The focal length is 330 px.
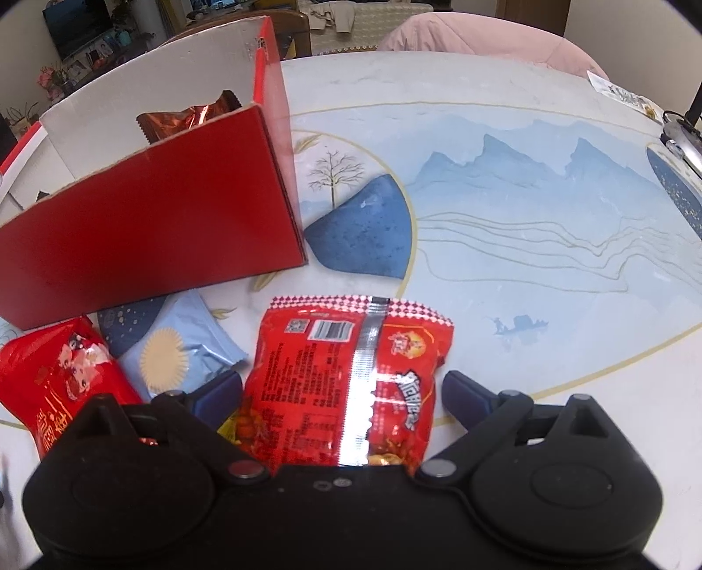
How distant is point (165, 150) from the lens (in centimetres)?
10.2

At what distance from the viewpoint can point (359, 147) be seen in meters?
0.26

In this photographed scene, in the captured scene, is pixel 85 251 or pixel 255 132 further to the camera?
pixel 85 251

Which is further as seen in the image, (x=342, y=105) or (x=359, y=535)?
(x=342, y=105)

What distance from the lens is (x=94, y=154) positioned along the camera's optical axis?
0.27 meters

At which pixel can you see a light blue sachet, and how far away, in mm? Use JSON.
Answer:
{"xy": [184, 355], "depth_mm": 154}

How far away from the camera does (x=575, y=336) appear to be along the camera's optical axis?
0.538ft

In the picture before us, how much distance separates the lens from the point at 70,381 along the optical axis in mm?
136

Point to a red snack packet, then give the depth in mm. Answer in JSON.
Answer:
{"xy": [346, 381], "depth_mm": 128}

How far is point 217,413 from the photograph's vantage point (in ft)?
0.35

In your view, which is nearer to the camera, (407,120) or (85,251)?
(85,251)

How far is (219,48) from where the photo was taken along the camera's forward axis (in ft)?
0.72

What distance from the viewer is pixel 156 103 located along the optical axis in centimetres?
25.0

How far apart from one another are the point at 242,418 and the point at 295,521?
0.09 m

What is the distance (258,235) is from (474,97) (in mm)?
308

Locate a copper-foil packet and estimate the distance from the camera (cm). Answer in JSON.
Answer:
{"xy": [184, 118], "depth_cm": 19.1}

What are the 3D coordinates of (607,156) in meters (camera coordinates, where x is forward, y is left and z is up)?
(0.252, -0.296, 0.160)

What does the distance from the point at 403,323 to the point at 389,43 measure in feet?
2.21

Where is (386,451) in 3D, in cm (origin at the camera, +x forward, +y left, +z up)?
(11.5, -1.6, -5.9)

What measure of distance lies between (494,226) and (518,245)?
0.071 ft
